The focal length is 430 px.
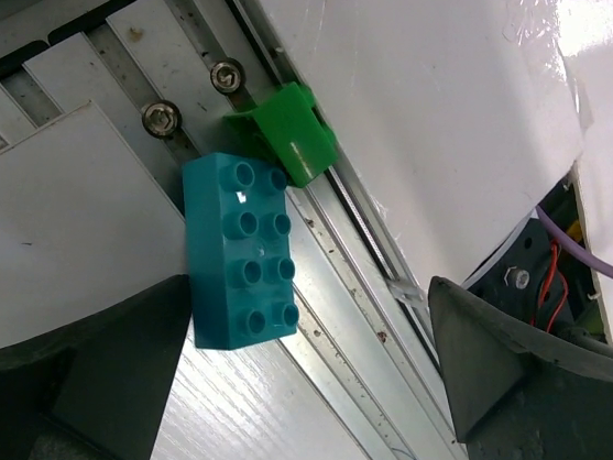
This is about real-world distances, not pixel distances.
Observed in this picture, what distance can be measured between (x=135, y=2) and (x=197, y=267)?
0.302 feet

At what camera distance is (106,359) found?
0.314ft

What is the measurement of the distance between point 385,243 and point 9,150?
14.0cm

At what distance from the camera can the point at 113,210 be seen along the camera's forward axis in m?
0.14

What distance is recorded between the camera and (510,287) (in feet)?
0.73

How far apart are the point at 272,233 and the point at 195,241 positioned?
0.03 m

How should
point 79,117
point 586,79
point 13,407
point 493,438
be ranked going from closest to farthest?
point 13,407 → point 493,438 → point 79,117 → point 586,79

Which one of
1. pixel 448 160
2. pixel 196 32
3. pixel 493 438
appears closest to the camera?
pixel 493 438

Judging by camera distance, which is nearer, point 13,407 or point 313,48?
point 13,407

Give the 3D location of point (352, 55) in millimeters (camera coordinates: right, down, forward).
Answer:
(17, -64, 157)

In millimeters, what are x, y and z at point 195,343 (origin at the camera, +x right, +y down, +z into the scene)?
(-37, 39, 147)

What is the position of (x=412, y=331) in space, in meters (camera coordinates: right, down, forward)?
(0.059, 0.057, 0.237)

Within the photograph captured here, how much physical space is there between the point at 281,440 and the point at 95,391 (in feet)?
0.38

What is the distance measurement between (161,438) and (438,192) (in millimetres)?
148

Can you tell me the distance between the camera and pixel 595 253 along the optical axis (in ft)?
0.91

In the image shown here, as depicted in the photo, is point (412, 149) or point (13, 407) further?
point (412, 149)

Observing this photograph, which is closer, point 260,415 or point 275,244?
point 275,244

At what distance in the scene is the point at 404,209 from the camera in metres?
0.18

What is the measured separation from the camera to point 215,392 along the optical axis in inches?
6.60

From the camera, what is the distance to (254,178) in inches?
5.65

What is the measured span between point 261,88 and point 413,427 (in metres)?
0.21

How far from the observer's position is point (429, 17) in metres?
0.17

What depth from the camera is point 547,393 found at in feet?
0.22
